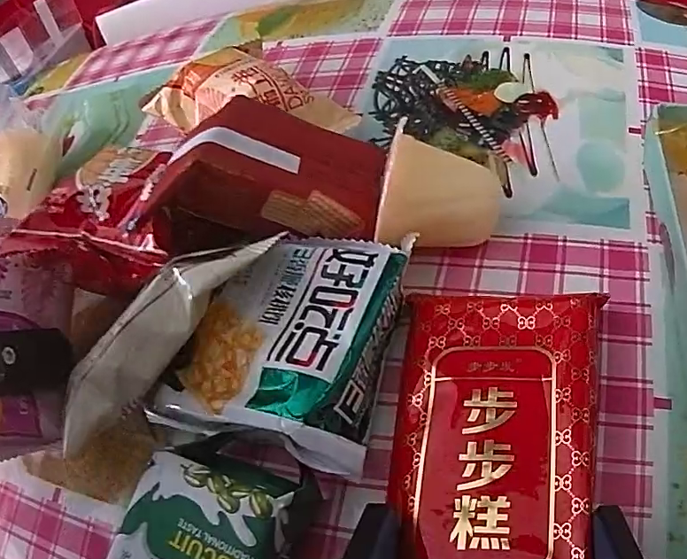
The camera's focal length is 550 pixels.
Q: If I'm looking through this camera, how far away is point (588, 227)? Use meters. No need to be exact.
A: Close to 0.18 m.
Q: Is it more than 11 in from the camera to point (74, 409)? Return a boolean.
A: False
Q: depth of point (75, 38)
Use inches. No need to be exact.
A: Maybe 21 in.
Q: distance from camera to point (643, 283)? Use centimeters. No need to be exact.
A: I'd say 16 cm.
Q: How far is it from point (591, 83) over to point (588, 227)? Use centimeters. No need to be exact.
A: roughly 9 cm
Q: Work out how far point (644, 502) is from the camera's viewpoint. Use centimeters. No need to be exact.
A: I'd estimate 11 cm.
